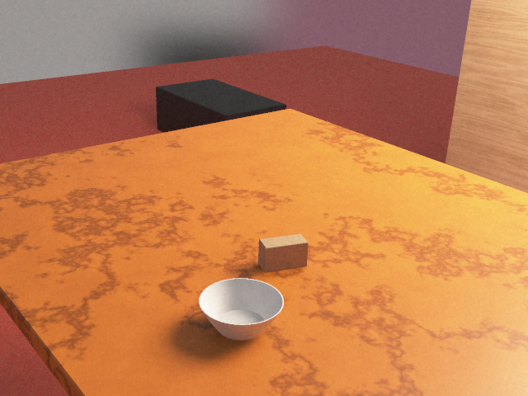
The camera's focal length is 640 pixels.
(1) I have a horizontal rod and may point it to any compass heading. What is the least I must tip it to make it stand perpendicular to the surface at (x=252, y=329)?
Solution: 29 deg
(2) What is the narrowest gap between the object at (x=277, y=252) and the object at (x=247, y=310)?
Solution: 0.08 m
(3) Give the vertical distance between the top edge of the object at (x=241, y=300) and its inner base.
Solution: 0.03 m
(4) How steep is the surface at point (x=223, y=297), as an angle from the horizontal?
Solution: 59 deg
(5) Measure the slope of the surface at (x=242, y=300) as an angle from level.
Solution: 57 deg
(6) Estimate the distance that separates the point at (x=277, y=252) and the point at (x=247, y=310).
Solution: 0.11 m
